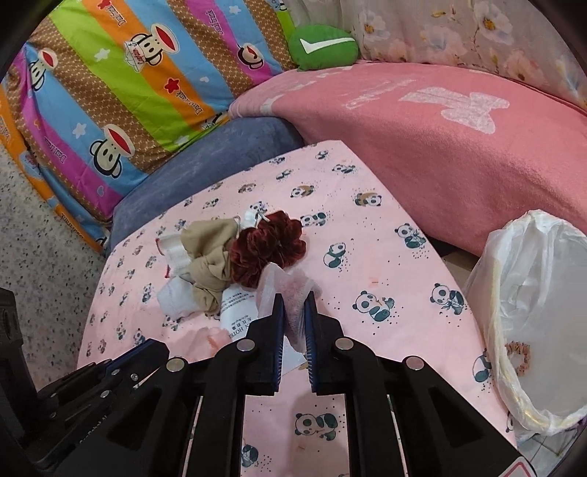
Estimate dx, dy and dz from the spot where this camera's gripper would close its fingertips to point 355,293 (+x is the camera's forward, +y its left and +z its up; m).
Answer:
(0.073, -0.055, -0.006)

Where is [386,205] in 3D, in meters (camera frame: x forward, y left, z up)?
(0.258, -0.111, 0.051)

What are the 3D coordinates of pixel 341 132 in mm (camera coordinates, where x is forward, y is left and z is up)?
(470, -106, 264)

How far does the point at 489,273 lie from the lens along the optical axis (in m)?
0.147

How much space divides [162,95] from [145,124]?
13.4 cm

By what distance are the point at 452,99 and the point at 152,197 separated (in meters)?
0.818

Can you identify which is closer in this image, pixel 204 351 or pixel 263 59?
pixel 204 351

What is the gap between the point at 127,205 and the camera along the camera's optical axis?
0.649 meters

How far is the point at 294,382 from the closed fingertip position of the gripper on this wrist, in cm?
8.7

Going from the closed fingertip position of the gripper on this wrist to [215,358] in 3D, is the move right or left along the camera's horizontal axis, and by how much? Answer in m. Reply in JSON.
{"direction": "left", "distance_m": 0.029}

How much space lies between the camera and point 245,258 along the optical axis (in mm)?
208

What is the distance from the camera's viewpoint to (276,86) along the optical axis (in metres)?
0.785

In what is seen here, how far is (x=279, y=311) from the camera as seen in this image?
0.333ft

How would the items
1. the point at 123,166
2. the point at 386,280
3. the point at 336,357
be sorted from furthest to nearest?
the point at 123,166, the point at 386,280, the point at 336,357

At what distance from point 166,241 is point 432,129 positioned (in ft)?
1.379

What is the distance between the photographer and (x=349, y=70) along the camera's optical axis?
67.6cm

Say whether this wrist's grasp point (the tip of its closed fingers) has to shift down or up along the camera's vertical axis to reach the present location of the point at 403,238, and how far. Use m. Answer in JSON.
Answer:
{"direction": "up", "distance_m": 0.046}

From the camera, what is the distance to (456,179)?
29.1 centimetres

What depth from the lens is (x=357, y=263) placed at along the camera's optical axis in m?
0.223

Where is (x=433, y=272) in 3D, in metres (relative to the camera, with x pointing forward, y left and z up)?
(0.185, -0.130, -0.024)

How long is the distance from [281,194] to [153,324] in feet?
0.888

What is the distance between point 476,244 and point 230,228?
40.3cm

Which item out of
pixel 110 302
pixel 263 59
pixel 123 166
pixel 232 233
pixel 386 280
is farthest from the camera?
pixel 263 59

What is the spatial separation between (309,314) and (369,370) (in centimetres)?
4.1

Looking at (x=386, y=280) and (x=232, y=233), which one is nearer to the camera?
(x=386, y=280)

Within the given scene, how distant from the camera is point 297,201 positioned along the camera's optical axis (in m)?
0.318

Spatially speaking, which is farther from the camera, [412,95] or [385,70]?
[385,70]
